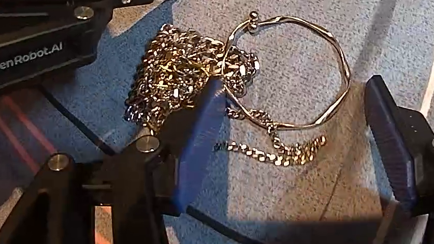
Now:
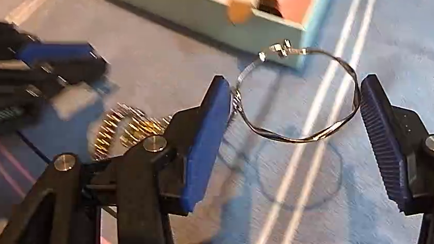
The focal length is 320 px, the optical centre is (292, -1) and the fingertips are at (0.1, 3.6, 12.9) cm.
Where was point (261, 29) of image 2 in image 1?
out of view
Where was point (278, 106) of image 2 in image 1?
[399, 13]
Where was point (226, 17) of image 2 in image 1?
out of view
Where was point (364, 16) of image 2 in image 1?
out of view
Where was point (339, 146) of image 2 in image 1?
out of view
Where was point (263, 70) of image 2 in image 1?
out of view
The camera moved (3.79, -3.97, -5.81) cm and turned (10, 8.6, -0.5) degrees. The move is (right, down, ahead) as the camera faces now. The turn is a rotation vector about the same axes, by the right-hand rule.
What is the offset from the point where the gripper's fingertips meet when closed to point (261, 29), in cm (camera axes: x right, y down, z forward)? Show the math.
Match in image 1: out of view, so can't triangulate
Depth ≈ 20.8 cm
Right of the camera = (x - centre x) × depth / focal length = (261 - 292) × 20.8 / 320 = -2.0 cm
Down from the camera = (y - centre y) × depth / focal length = (29 - (-1)) × 20.8 / 320 = 1.9 cm
Offset = (right, down, depth) - fingertips = (-2.0, 1.9, 20.8) - (0.1, 3.6, 12.9) = (-2.1, -1.7, 7.9) cm
Would closing now pinch that exact spot? no
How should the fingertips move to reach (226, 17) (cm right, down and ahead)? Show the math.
Match in image 1: out of view, so can't triangulate
Depth ≈ 21.4 cm
Right of the camera = (x - centre x) × depth / focal length = (226 - 292) × 21.4 / 320 = -4.4 cm
Down from the camera = (y - centre y) × depth / focal length = (17 - (-1)) × 21.4 / 320 = 1.2 cm
Offset = (right, down, depth) - fingertips = (-4.4, 1.2, 21.4) - (0.1, 3.6, 12.9) = (-4.5, -2.4, 8.5) cm
Would closing now pinch that exact spot? no
